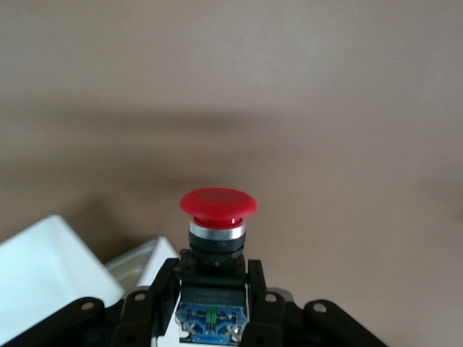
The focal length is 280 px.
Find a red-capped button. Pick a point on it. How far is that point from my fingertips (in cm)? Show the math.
Where the fingertips would meet: at (214, 276), depth ≈ 16.4 cm
Red-capped button: at (215, 207), depth ≈ 13.9 cm
Forward = object depth - fingertip depth = 13.9 - 16.4 = -2.5 cm
Right of the fingertips ≈ 0.2 cm
Down from the fingertips ≈ -4.3 cm
Distance = √(forward² + right² + down²) = √((-2.5)² + 0.2² + (-4.3)²) = 5.0 cm
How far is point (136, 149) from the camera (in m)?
0.440
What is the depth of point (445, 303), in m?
0.538
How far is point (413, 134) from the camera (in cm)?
43.4
